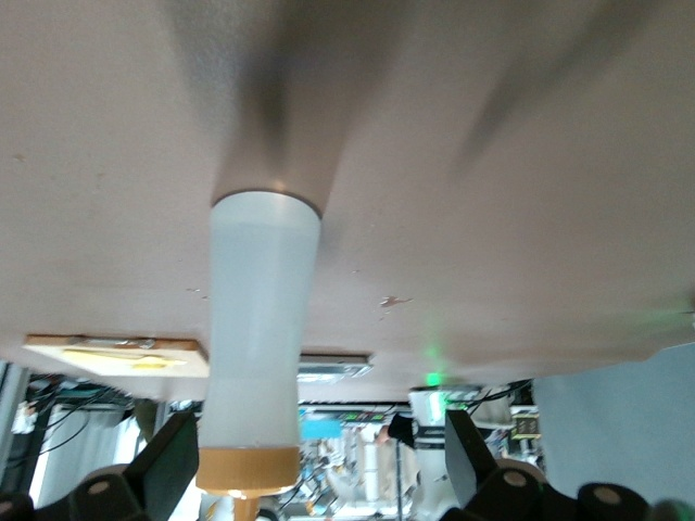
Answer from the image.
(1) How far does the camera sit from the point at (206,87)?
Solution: I'd say 0.173 m.
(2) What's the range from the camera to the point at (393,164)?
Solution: The depth is 0.224 m.
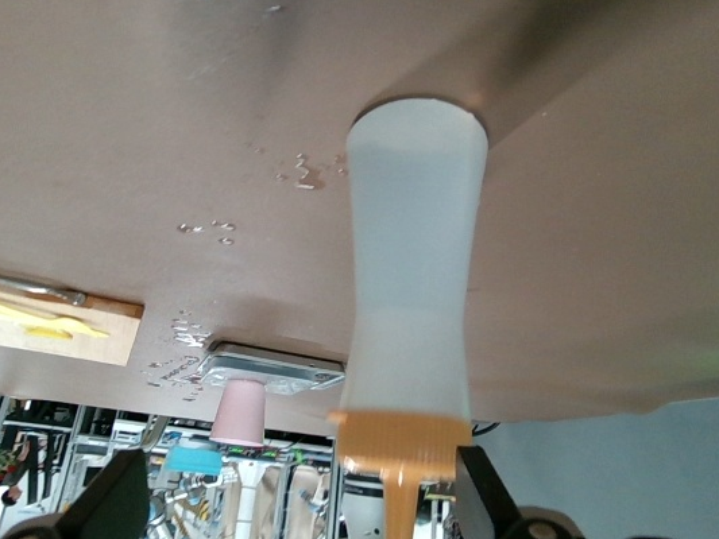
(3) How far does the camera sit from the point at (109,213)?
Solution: I'd say 0.373 m.
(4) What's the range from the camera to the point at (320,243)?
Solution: The depth is 0.396 m.
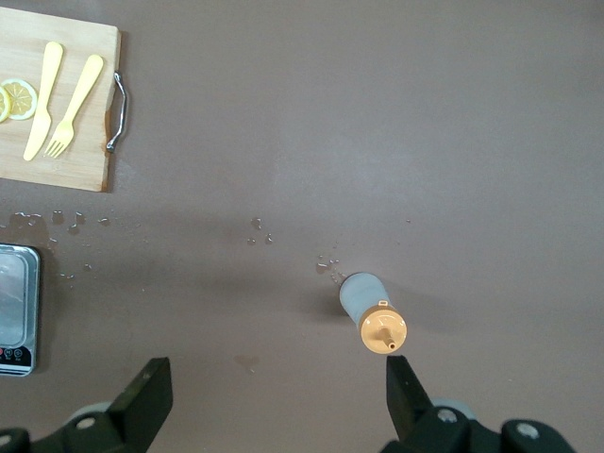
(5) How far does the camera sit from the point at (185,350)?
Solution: I'd say 0.584 m.
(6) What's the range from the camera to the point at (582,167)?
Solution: The depth is 0.561 m.
